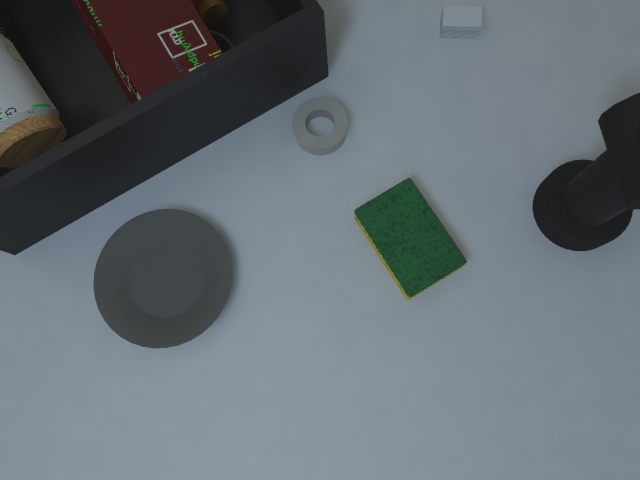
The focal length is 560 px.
Input: does the camera sit more than 920 mm from the sponge located at (409, 238)
Output: No
Input: What distance is the plate located at (163, 278) from the camera at (mm)? Digits only.
Output: 596
Input: whether the spot at pixel (233, 38) is farther from the viewer than the spot at pixel (224, 61)
Output: Yes
Input: Tell me the distance from the viewpoint to the spot at pixel (155, 39). Report lengths in mm. Digits only.
Output: 544
Input: Camera-to-spot at pixel (425, 4) range (mm)? Digits only.
Output: 658
Input: Which lies at a shorter distance from the camera: the spot at pixel (42, 47) or the spot at pixel (151, 69)?
Output: spot at pixel (151, 69)
